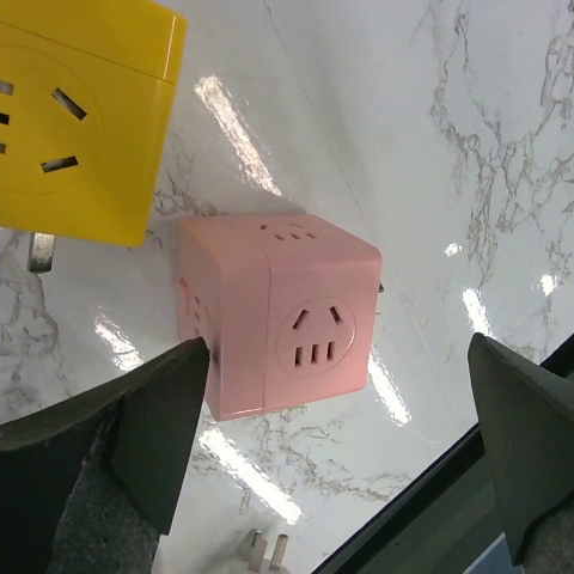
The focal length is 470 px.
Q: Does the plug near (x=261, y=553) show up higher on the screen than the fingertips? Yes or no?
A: No.
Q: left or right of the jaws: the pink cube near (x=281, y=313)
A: Left for the pink cube near (x=281, y=313).
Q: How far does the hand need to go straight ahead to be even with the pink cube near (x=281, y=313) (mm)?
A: Around 11 mm to go.
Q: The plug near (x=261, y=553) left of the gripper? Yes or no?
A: yes
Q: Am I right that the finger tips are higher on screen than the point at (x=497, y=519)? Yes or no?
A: Yes.
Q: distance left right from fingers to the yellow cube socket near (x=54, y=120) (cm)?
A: Looks like 6.3 cm to the left.
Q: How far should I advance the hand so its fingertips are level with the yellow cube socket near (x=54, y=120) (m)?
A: Around 0.015 m to go.
